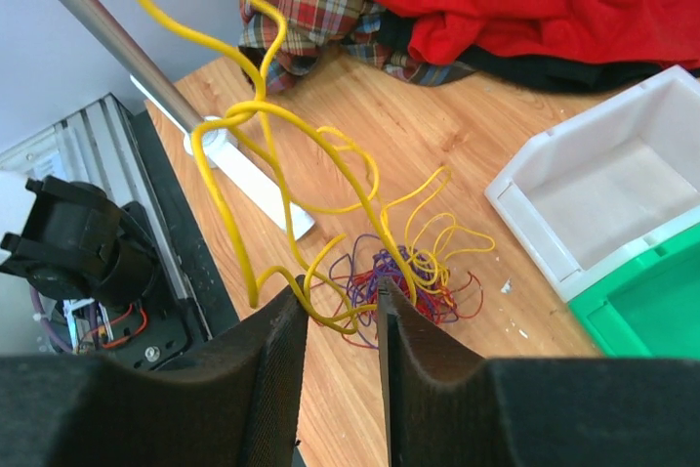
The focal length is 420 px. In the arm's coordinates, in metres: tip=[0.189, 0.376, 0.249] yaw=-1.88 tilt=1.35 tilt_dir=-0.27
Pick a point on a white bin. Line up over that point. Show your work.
White bin: at (656, 158)
Spot straight below the gripper: (403, 382)
Gap right in the picture ~ 0.251 m
Gap up in the picture ~ 0.196 m
Picture right, in the arm's axes = (cos(yaw), sin(yaw)) = (cos(-1.88), sin(-1.88)) = (-0.304, -0.953)
Picture up, in the arm's axes = (-sin(yaw), cos(yaw)) = (0.953, -0.304)
Move = gap right * picture right + gap up * picture up = 0.251 * (-0.304, -0.953) + 0.196 * (0.953, -0.304) = (0.110, -0.299) m
Target = tip + move = (0.189, 0.376) + (0.110, -0.299) = (0.299, 0.077) m
Distance to move = sqrt(0.110**2 + (-0.299)**2) = 0.319 m
Already lined up (within 0.02 m)? 0.319 >= 0.02, so no
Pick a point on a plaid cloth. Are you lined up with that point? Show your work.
Plaid cloth: at (326, 21)
Spot straight below the gripper: (403, 382)
Gap right in the picture ~ -0.061 m
Gap up in the picture ~ 0.367 m
Picture right, in the arm's axes = (cos(yaw), sin(yaw)) = (cos(-1.88), sin(-1.88)) = (-0.304, -0.953)
Picture up, in the arm's axes = (-sin(yaw), cos(yaw)) = (0.953, -0.304)
Move = gap right * picture right + gap up * picture up = -0.061 * (-0.304, -0.953) + 0.367 * (0.953, -0.304) = (0.368, -0.053) m
Target = tip + move = (0.189, 0.376) + (0.368, -0.053) = (0.557, 0.323) m
Distance to move = sqrt(0.368**2 + (-0.053)**2) = 0.372 m
Lined up (within 0.02 m)? 0.372 >= 0.02, so no
